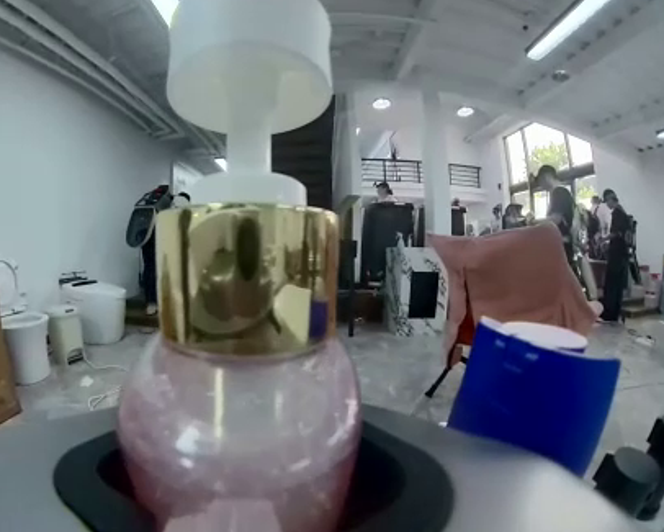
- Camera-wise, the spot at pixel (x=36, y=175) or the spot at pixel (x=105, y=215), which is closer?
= spot at pixel (x=36, y=175)
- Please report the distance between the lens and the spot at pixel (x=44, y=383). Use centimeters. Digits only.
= 72
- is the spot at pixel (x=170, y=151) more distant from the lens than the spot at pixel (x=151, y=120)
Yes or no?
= yes
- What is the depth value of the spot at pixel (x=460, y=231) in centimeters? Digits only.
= 306
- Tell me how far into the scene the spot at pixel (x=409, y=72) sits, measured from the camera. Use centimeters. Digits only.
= 264
